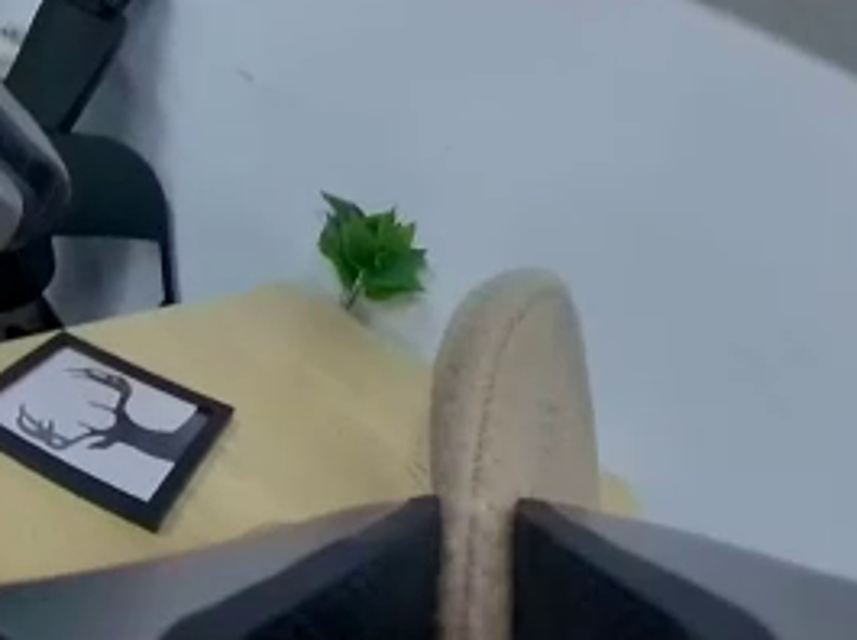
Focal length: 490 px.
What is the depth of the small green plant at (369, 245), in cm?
73.2
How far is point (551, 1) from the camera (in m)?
0.599
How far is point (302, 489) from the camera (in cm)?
41.4
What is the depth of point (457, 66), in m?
0.660
